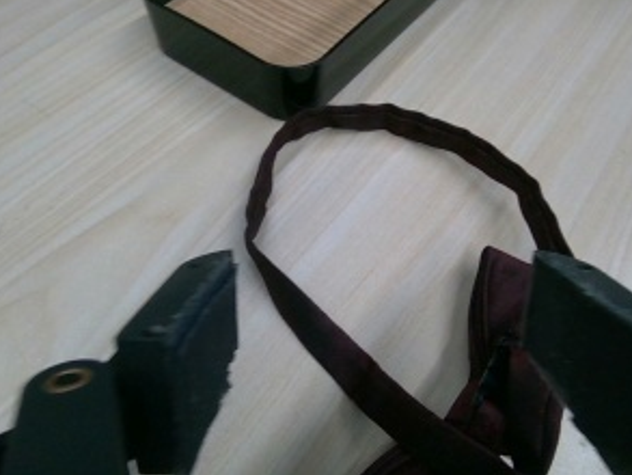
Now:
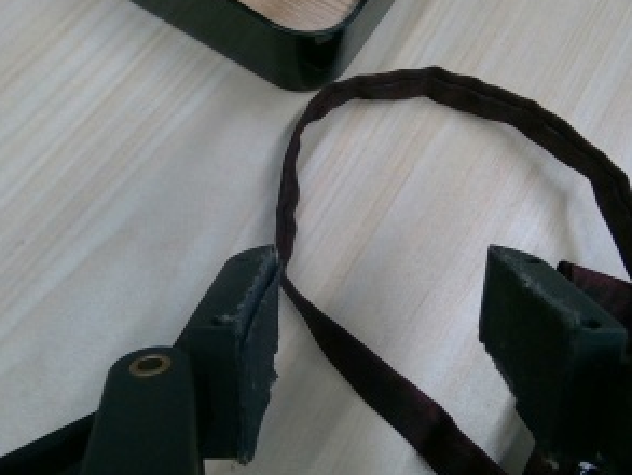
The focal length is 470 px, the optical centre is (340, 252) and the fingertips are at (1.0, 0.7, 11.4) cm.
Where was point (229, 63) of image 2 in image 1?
[233, 99]
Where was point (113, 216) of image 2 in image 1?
[125, 195]
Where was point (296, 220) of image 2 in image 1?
[267, 208]
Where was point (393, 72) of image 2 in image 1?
[355, 106]
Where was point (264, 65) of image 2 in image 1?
[259, 99]
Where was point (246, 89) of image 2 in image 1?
[244, 117]
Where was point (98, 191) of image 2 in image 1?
[117, 177]
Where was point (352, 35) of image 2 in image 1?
[326, 76]
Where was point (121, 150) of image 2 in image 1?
[141, 151]
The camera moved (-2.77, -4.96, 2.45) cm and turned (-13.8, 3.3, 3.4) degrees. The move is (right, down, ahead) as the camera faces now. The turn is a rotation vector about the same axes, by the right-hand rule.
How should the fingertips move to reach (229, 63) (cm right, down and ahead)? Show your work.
In image 1: (233, 99)
Lens distortion: small
Corrected for the turn = (233, 99) rotated by (13.8, -3.3, -3.4) degrees = (176, -35)
Shift in y = -35 - 63 = -98 px
Pixels from centre = -35 - 252 = -287 px
Depth = (focal length × move down - pixels from centre × move ahead) / shift = (470 × (-4.96) - (-287) × 2.45) / (-98) = (-2331.2 - (-703.15)) / (-98) = -1628.05 / (-98) = 16.6 cm
Right of the camera = (x - centre x) × depth / focal length = (229 - 340) × 16.6 / 470 = -3.9 cm
Down from the camera = (y - centre y) × depth / focal length = (63 - 252) × 16.6 / 470 = -6.7 cm
Offset = (right, down, depth) - fingertips = (-3.9, -6.7, 16.6) - (1.0, 0.7, 11.4) = (-4.9, -7.4, 5.2) cm
If I closed now, would that point be between the fingertips? no
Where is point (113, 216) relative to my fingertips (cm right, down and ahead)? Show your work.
In image 1: (125, 195)
Lens distortion: small
Corrected for the turn = (125, 195) rotated by (13.8, -3.3, -3.4) degrees = (70, 86)
Shift in y = 86 - 216 = -130 px
Pixels from centre = 86 - 252 = -166 px
Depth = (focal length × move down - pixels from centre × move ahead) / shift = (470 × (-4.96) - (-166) × 2.45) / (-130) = (-2331.2 - (-406.7)) / (-130) = -1924.5 / (-130) = 14.8 cm
Right of the camera = (x - centre x) × depth / focal length = (113 - 340) × 14.8 / 470 = -7.1 cm
Down from the camera = (y - centre y) × depth / focal length = (216 - 252) × 14.8 / 470 = -1.1 cm
Offset = (right, down, depth) - fingertips = (-7.1, -1.1, 14.8) - (1.0, 0.7, 11.4) = (-8.1, -1.8, 3.4) cm
If I closed now, would that point be between the fingertips? no
